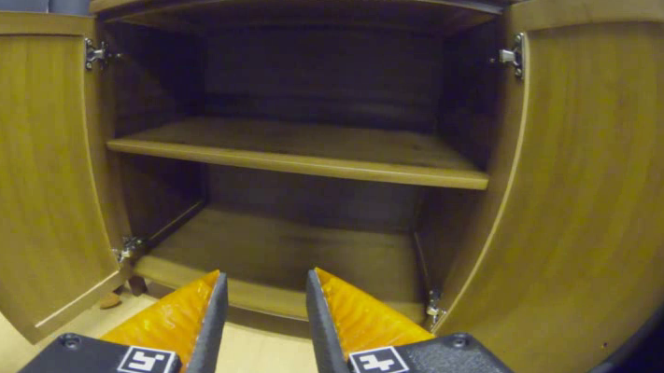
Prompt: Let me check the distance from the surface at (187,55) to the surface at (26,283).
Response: ~543 millimetres.

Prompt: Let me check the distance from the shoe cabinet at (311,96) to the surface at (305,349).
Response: ~543 millimetres.

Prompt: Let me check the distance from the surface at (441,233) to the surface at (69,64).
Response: ~632 millimetres.

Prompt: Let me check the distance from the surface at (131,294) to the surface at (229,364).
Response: ~273 millimetres.

